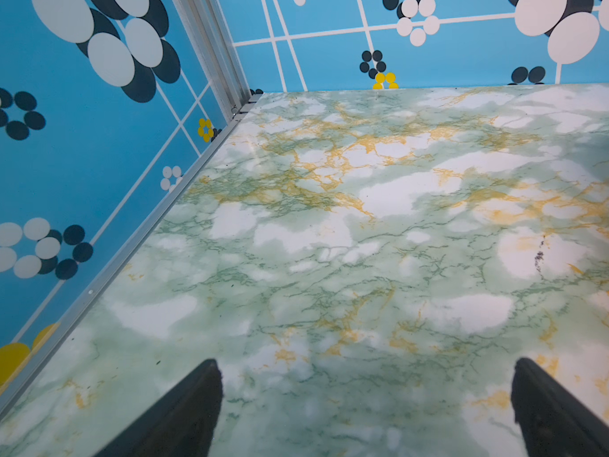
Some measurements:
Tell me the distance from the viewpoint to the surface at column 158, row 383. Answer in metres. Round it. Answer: Roughly 0.21 metres.
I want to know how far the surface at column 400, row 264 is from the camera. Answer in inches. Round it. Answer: The camera is 8 inches from the surface at column 400, row 264.
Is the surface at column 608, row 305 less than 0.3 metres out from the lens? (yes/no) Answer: Yes
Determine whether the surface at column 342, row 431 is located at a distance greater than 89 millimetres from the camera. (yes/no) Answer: Yes
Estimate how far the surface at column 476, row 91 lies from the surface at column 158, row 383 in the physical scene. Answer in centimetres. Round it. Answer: Looks like 41 centimetres.
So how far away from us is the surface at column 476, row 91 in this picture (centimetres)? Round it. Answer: 34 centimetres or so.
